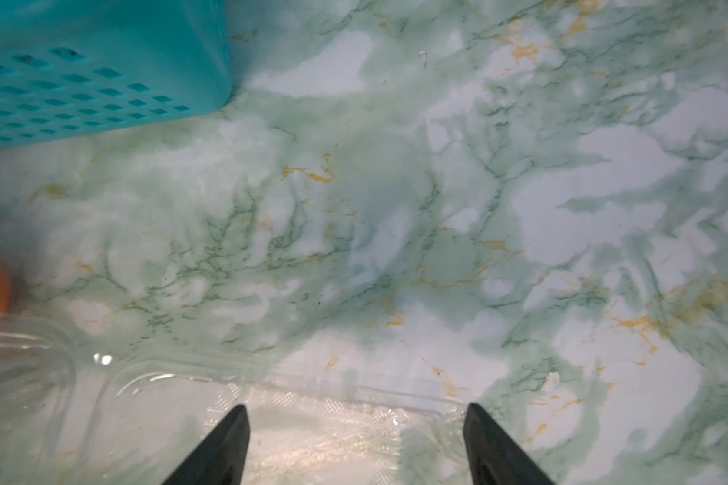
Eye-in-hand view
1. on the wrist cam picture how far up or down is the teal basket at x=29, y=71 from where the fingers aim
Shift 9.5 centimeters up to line up.
2. How far should the hand move laterally to line up with the teal basket?
Roughly 10.7 centimeters to the left for the teal basket.
3. How far forward is the teal basket, measured from the fingertips along where the gripper points?
Approx. 4.9 centimeters.
